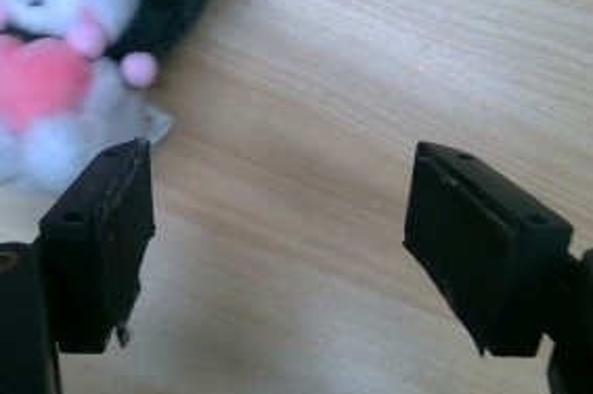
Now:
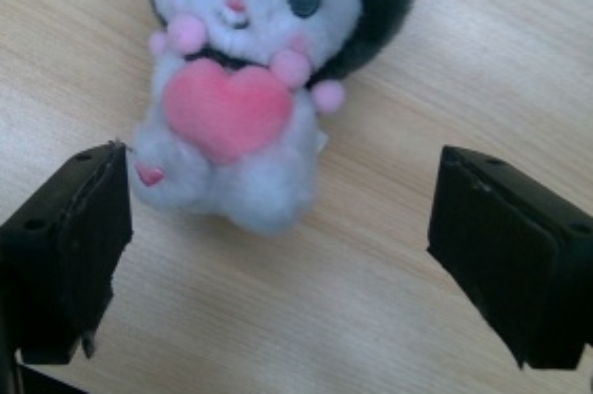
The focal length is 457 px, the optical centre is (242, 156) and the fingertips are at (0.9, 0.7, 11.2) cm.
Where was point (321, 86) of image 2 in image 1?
[128, 58]
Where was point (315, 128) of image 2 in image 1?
[124, 99]
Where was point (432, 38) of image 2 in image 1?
[272, 21]
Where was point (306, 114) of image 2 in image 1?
[110, 83]
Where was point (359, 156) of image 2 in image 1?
[211, 138]
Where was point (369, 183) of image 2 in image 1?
[224, 164]
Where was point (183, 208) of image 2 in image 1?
out of view
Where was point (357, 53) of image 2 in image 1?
[152, 22]
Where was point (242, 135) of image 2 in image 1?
[29, 100]
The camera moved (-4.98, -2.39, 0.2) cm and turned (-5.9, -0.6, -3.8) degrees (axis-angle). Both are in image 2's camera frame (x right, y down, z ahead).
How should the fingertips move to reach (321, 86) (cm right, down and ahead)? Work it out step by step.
In image 1: (128, 58)
Lens distortion: small
Without the rotation = (128, 58) rotated by (5.9, 0.6, 3.8) degrees = (138, 0)
Shift in x = 138 − 321 = -183 px
Pixels from centre = 138 − 242 = -104 px
Depth = (focal length × move right − pixels from centre × move ahead) ÷ shift = (457 × (-4.98) − (-104) × 0.2) ÷ (-183) = (-2275.86 − (-20.8)) ÷ (-183) = -2255.06 ÷ (-183) = 12.3 cm
Right of the camera = (x − centre x) × depth ÷ focal length = (321 − 242) × 12.3 ÷ 457 = 2.1 cm
Down from the camera = (y − centre y) × depth ÷ focal length = (86 − 156) × 12.3 ÷ 457 = -1.9 cm
From the fingertips = (right, down, depth) − fingertips = (2.1, -1.9, 12.3) − (0.9, 0.7, 11.2) = (1.2, -2.6, 1.1) cm
Would closing now pinch that exact spot? no
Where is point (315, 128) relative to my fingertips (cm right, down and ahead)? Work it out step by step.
In image 1: (124, 99)
Lens distortion: small
Without the rotation = (124, 99) rotated by (5.9, 0.6, 3.8) degrees = (133, 43)
Shift in x = 133 − 315 = -182 px
Pixels from centre = 133 − 242 = -109 px
Depth = (focal length × move right − pixels from centre × move ahead) ÷ shift = (457 × (-4.98) − (-109) × 0.2) ÷ (-182) = (-2275.86 − (-21.8)) ÷ (-182) = -2254.06 ÷ (-182) = 12.4 cm
Right of the camera = (x − centre x) × depth ÷ focal length = (315 − 242) × 12.4 ÷ 457 = 2.0 cm
Down from the camera = (y − centre y) × depth ÷ focal length = (128 − 156) × 12.4 ÷ 457 = -0.8 cm
From the fingertips = (right, down, depth) − fingertips = (2.0, -0.8, 12.4) − (0.9, 0.7, 11.2) = (1.1, -1.5, 1.2) cm
Would closing now pinch that exact spot? no
